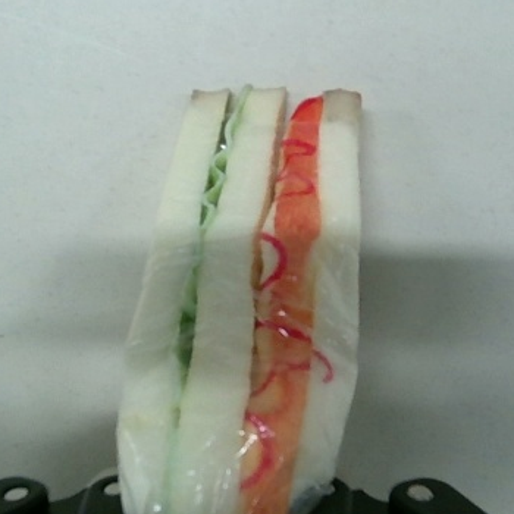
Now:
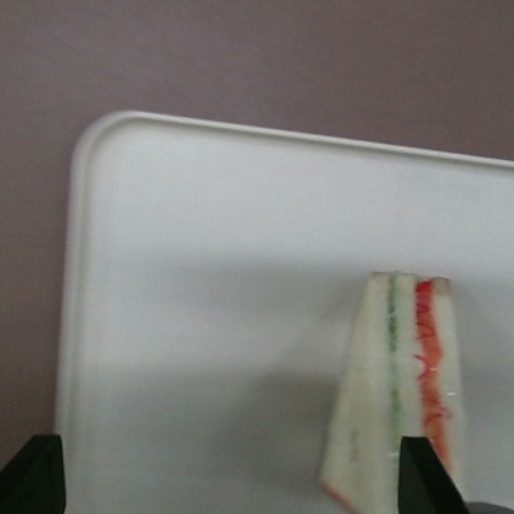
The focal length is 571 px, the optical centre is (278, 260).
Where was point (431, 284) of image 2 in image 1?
[322, 103]
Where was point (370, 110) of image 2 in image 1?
out of view
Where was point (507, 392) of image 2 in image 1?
[488, 323]
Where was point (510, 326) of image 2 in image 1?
[485, 194]
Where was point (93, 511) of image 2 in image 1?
out of view
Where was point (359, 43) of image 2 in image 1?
out of view
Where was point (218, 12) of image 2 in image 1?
out of view
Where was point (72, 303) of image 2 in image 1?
out of view
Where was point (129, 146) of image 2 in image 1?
out of view
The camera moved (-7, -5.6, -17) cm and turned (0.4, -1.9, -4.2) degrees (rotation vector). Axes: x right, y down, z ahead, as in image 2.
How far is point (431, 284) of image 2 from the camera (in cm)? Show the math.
Same point in image 1: (322, 103)
Lens distortion: small
Corrected for the turn = (322, 103) rotated by (-0.4, 1.9, 4.2) degrees = (352, 111)
Shift in y = 111 - 284 = -173 px
Pixels from centre = 111 - 260 = -149 px
Depth = (focal length * move down - pixels from centre * move ahead) / shift = (571 * (-5.6) - (-149) * (-17)) / (-173) = (-3197.6 - 2533) / (-173) = -5730.6 / (-173) = 33.1 cm
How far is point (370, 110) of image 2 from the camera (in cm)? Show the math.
Same point in image 1: out of view, so can't triangulate
Depth by eye: about 32.9 cm
